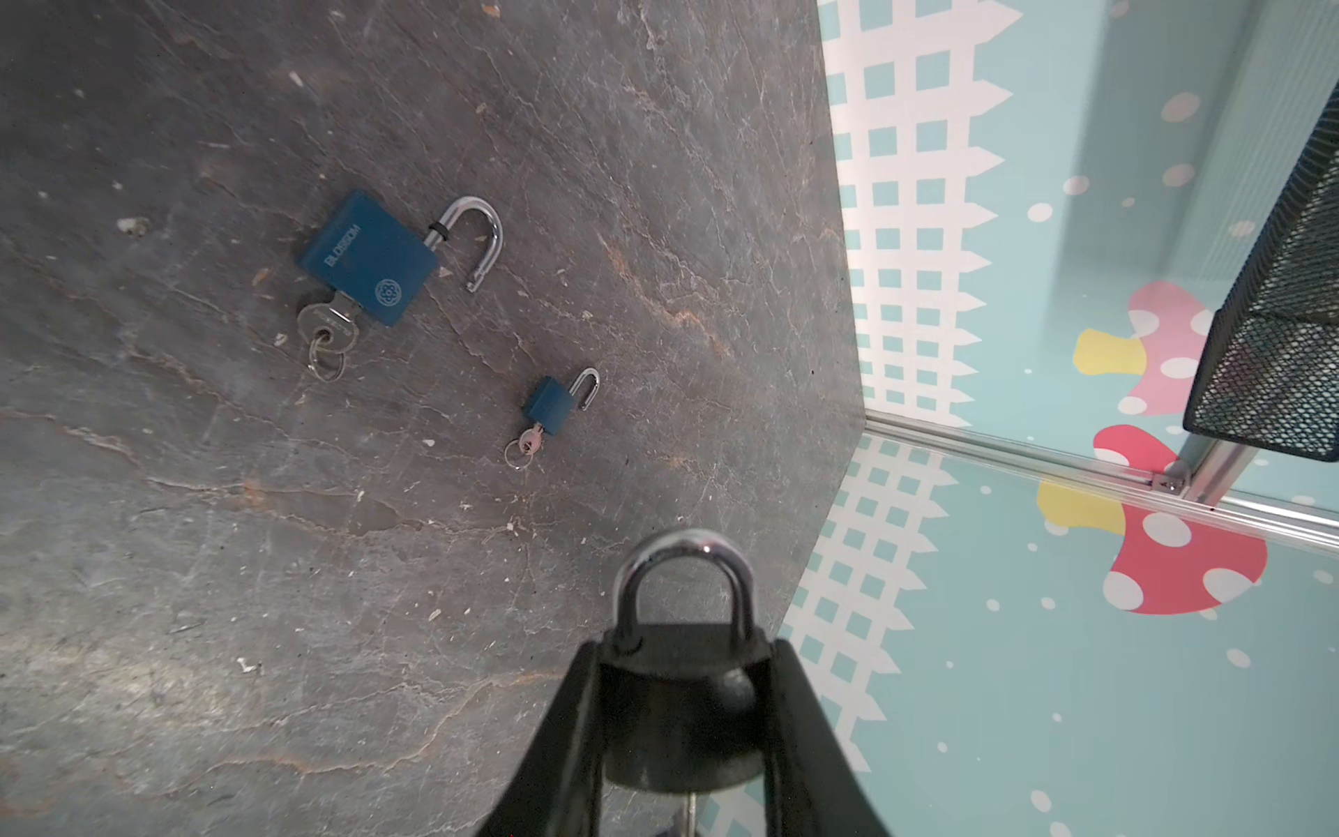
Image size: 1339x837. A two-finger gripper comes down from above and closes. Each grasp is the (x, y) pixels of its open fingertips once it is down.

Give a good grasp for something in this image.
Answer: [[289, 198], [428, 308]]

